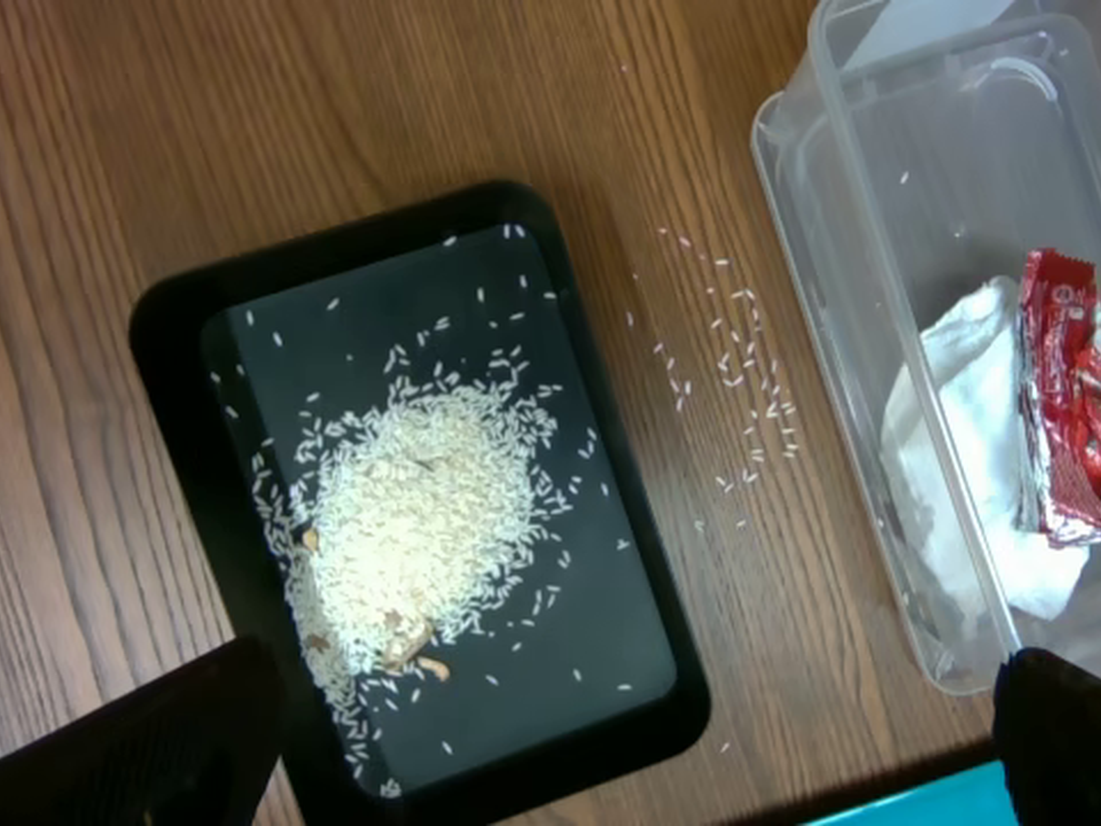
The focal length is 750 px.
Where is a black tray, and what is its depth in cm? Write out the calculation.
Pixel: (168, 345)
Edges: (220, 586), (630, 452)
Apparent size = √((630 - 220)² + (586 - 452)²) = 431 px
Actual size ≈ 19.3 cm
Distance = focal length × actual size / apparent size = 750 × 19.3 / 431 = 33.6 cm
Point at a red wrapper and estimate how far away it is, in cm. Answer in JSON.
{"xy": [1090, 402], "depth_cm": 33.3}
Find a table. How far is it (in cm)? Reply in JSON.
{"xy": [47, 186], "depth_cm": 34.0}
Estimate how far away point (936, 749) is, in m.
0.394
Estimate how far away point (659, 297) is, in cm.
37.2
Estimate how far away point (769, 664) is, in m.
0.383
